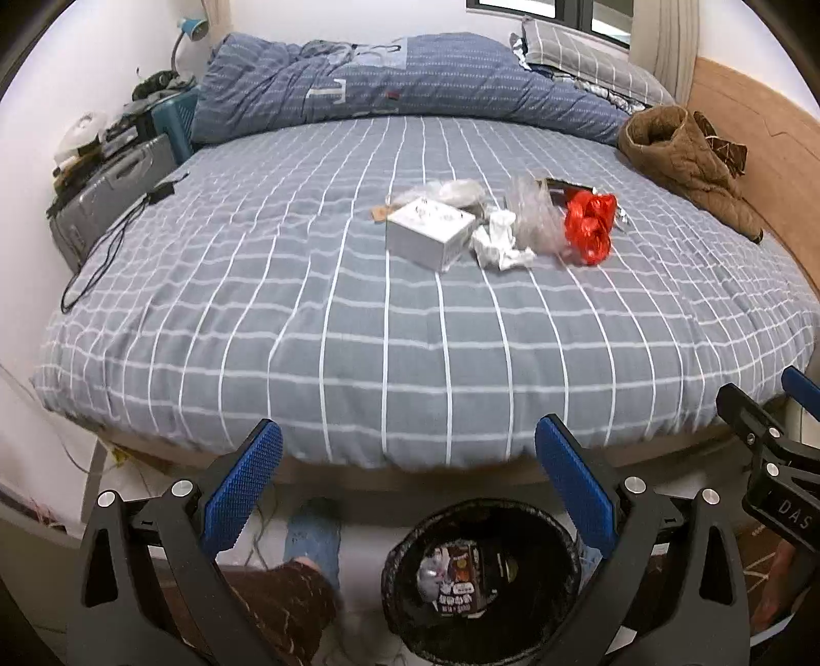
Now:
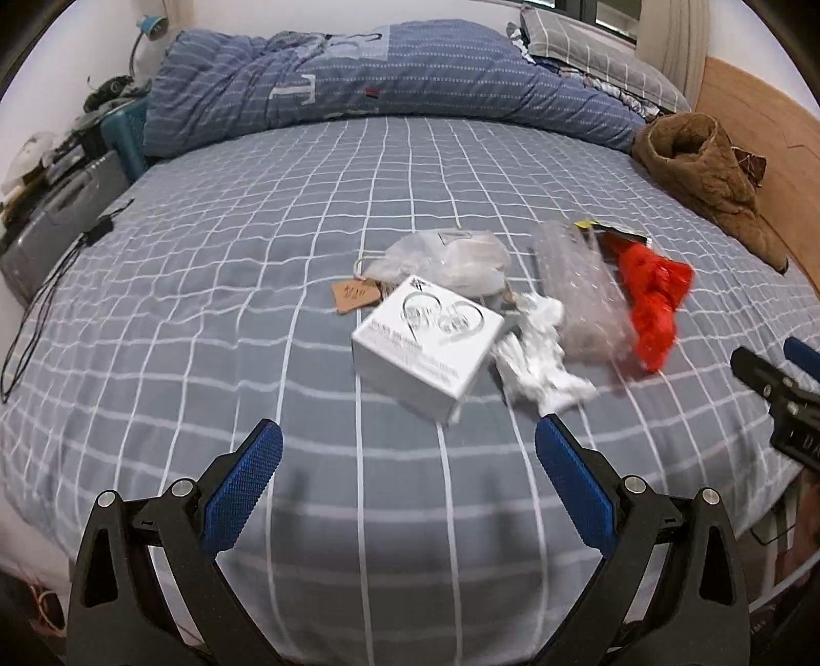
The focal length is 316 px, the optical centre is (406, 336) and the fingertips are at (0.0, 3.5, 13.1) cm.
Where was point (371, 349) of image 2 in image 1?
[395, 222]
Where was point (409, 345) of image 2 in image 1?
[418, 223]
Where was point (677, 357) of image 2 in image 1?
[615, 261]
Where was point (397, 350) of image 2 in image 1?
[411, 224]
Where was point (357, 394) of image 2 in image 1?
[387, 256]
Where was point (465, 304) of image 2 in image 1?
[452, 209]
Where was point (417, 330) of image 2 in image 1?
[423, 217]
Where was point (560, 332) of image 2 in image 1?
[514, 228]
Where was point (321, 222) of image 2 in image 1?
[360, 181]
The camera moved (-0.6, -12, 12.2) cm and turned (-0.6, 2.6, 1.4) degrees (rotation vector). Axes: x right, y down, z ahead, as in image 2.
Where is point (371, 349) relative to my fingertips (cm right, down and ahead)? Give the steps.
In image 1: (395, 222)
Lens distortion: small
Without the rotation = (395, 222) rotated by (0.6, -2.6, -1.4) degrees = (378, 218)
Shift in y = 218 - 349 = -131 px
Pixels from centre = 218 - 336 = -118 px
Depth = (focal length * move down - pixels from centre * move ahead) / shift = (316 * (-12) - (-118) * 12.2) / (-131) = (-3792 - (-1439.6)) / (-131) = -2352.4 / (-131) = 18.0 cm
Right of the camera = (x - centre x) * depth / focal length = (371 - 406) * 18.0 / 316 = -2.0 cm
Down from the camera = (y - centre y) * depth / focal length = (349 - 336) * 18.0 / 316 = 0.7 cm
From the fingertips = (right, down, depth) - fingertips = (-2.0, 0.7, 18.0) - (0.0, 3.5, 13.1) = (-2.0, -2.8, 4.9) cm
Between the fingers? no
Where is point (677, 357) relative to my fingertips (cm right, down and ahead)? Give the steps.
In image 1: (615, 261)
Lens distortion: too large to triangulate
Estimated depth: about 20.6 cm
Right of the camera: about 24.5 cm
Down from the camera: about 1.9 cm
From the fingertips = (right, down, depth) - fingertips = (24.5, 1.9, 20.6) - (0.0, 3.5, 13.1) = (24.5, -1.6, 7.5) cm
Between the fingers? no
